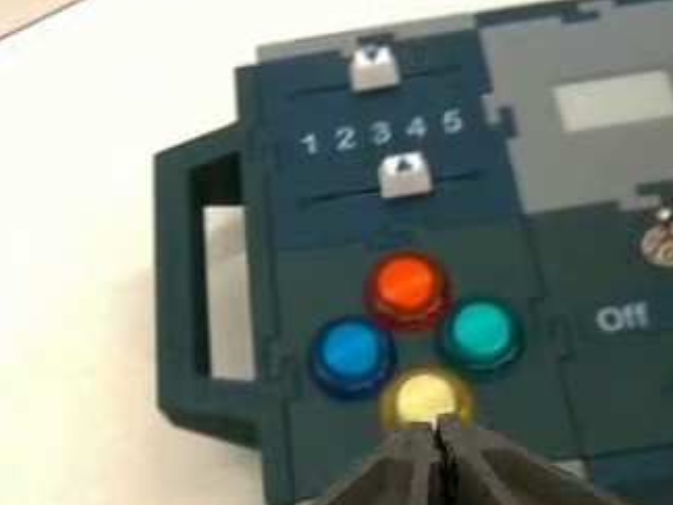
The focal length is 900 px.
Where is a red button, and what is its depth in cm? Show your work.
Location: (406, 285)
Opposite edges: (368, 291), (445, 291)
Apparent span = 445 − 368 = 77 px
Actual span ≈ 2.9 cm
Distance = focal length × actual span ÷ apparent span = 900 × 2.9 ÷ 77 = 33.9 cm
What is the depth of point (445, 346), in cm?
32.8
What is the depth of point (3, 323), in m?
0.46
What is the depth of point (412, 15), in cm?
53.1
